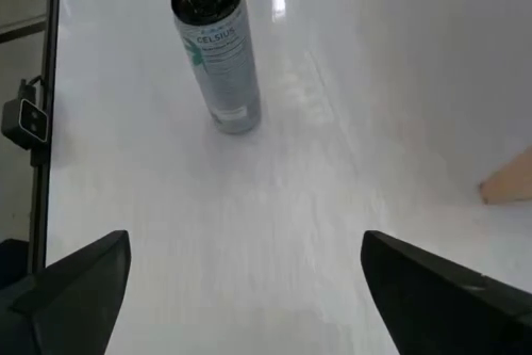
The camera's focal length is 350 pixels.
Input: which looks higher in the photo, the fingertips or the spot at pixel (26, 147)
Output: the spot at pixel (26, 147)
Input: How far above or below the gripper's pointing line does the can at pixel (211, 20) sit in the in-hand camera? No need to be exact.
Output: 0.08 m up
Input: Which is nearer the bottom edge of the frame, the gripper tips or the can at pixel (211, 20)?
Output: the gripper tips
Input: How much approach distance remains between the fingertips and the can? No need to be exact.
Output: around 0.18 m
